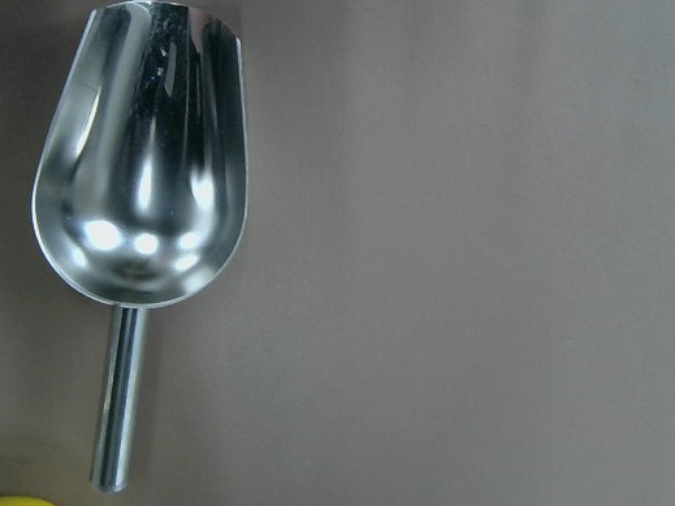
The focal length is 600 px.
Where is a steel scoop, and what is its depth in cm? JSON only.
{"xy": [141, 193], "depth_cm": 29.0}
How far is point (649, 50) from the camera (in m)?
0.339
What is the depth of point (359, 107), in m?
0.325
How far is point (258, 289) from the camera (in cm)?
34.1
